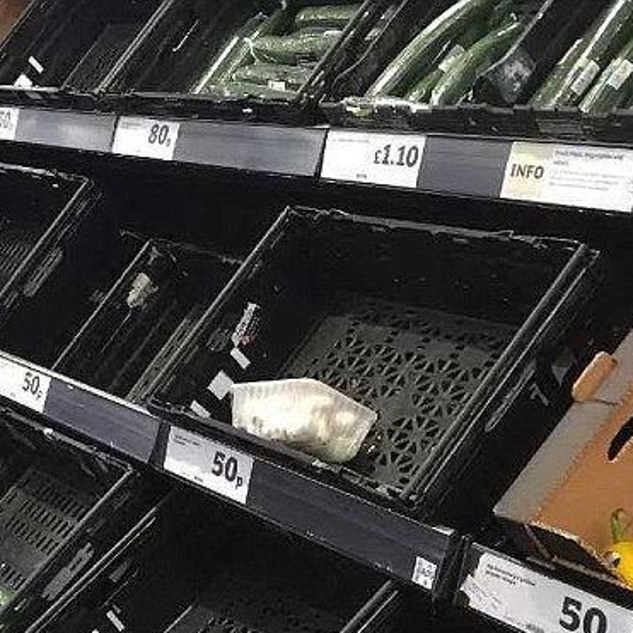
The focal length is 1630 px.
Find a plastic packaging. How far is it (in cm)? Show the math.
Position in the image: (302, 417)
Endpoints: (231, 400), (369, 432)
Apparent size = √((369 − 231)² + (432 − 400)²) = 142 px
True size ≈ 17.3 cm
Depth = focal length × true size / apparent size = 1630 × 17.3 / 142 = 198.6 cm
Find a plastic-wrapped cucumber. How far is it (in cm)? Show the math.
Position in the image: (294, 46)
Endpoints: (251, 52), (338, 40)
Apparent size = √((338 − 251)² + (52 − 40)²) = 88 px
True size ≈ 12.6 cm
Depth = focal length × true size / apparent size = 1630 × 12.6 / 88 = 233.4 cm
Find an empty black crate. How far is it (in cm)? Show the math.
Position in the image: (394, 347)
Endpoints: (190, 340), (572, 343)
Apparent size = √((572 − 190)² + (343 − 340)²) = 382 px
True size ≈ 49.6 cm
Depth = focal length × true size / apparent size = 1630 × 49.6 / 382 = 211.6 cm
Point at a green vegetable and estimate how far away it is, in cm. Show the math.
Position in the image: (475, 63)
Endpoints: (432, 104), (519, 23)
Apparent size = √((519 − 432)² + (104 − 23)²) = 119 px
True size ≈ 14.8 cm
Depth = focal length × true size / apparent size = 1630 × 14.8 / 119 = 202.7 cm
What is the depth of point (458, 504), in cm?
187.5
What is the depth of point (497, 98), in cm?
184.2
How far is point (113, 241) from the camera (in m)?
2.77
